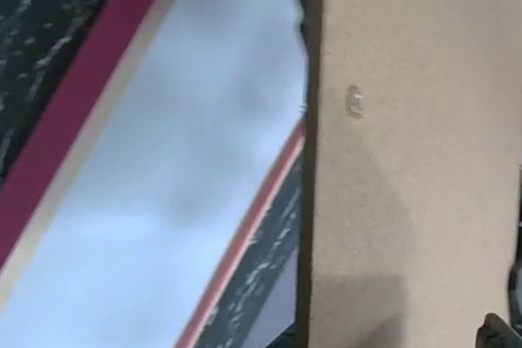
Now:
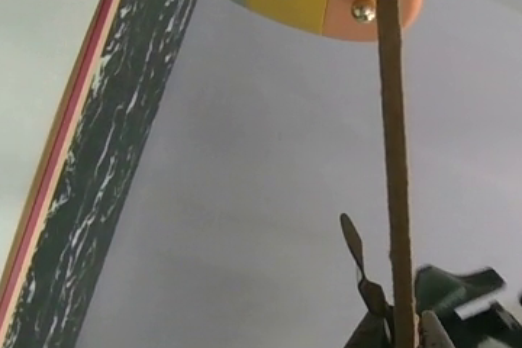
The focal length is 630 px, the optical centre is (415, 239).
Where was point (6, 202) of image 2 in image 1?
[223, 230]
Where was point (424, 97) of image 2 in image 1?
out of view
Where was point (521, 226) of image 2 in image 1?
out of view
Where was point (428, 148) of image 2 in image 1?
out of view
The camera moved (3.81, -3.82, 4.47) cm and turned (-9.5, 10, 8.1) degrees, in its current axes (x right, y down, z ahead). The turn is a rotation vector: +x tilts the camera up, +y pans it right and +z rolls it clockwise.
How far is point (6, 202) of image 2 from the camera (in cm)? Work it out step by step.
Match in image 1: (223, 230)
Lens distortion: too large to triangulate
Estimated depth ≈ 47.2 cm
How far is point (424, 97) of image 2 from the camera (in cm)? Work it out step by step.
Match in image 1: out of view, so can't triangulate
Estimated depth ≈ 92.3 cm
